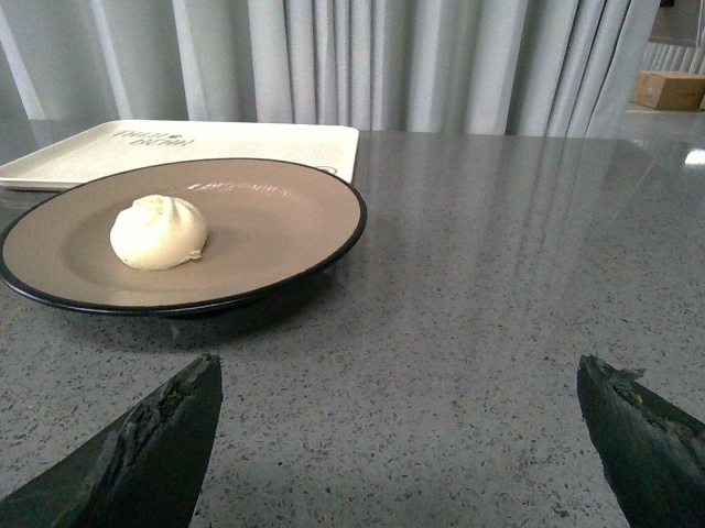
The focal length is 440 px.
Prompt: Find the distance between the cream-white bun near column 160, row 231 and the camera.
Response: 26.2 centimetres

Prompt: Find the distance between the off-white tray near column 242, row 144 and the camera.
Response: 60.9 centimetres

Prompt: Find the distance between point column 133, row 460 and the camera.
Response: 6.7 centimetres

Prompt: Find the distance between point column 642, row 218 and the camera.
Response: 42.0 centimetres

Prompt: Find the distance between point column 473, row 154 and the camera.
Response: 60.0 centimetres

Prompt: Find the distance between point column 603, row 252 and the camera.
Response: 35.9 centimetres

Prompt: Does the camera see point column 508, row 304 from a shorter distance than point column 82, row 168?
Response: yep

